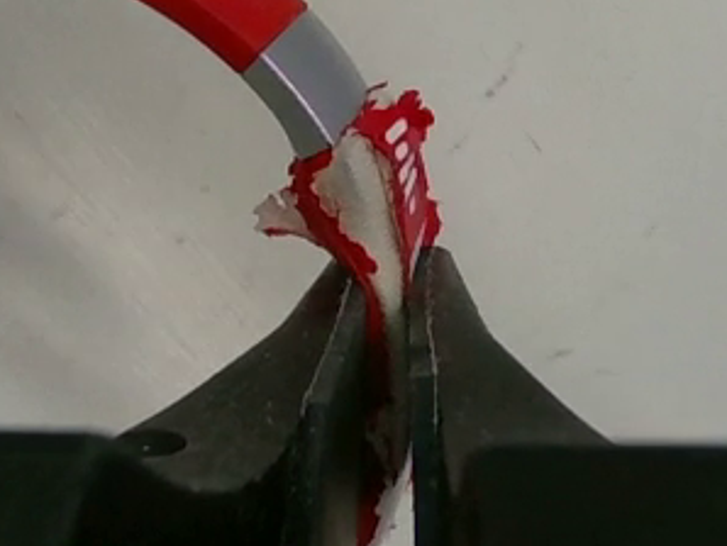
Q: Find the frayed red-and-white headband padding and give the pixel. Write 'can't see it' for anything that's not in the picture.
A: (381, 203)
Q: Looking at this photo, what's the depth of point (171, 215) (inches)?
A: 15.2
